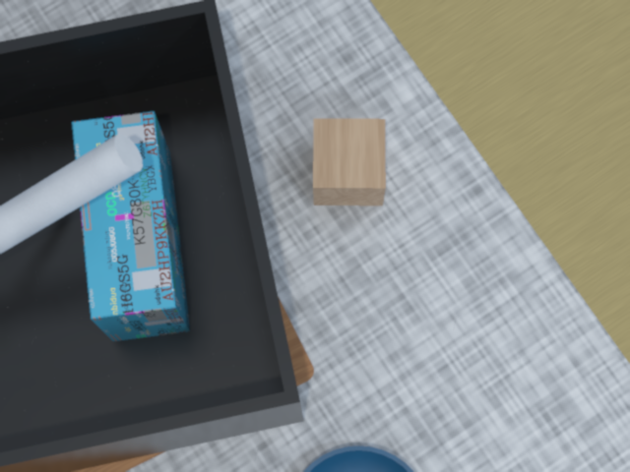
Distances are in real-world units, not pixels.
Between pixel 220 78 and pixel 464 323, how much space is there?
240 mm

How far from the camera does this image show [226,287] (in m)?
0.960

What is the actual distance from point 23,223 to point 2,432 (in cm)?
17.5

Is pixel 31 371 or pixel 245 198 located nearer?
pixel 245 198

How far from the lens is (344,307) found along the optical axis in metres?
0.960

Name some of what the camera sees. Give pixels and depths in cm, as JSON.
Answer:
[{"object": "block", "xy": [348, 161], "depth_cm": 93.3}]

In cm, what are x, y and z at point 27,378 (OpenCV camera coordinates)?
(-19.4, 9.6, 94.7)

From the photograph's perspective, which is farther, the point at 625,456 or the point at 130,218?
the point at 625,456

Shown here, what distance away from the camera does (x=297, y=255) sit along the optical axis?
96.8 centimetres

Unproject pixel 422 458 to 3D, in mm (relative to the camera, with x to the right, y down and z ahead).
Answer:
(72, 149, 936)

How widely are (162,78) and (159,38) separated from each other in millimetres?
73

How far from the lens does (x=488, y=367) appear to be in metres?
0.949

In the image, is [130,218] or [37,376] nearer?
[130,218]

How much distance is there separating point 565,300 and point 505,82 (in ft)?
2.643

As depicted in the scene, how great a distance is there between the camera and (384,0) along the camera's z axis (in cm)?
175.3

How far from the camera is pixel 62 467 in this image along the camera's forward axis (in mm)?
898

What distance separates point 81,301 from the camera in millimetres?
959

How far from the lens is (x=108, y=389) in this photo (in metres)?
0.945
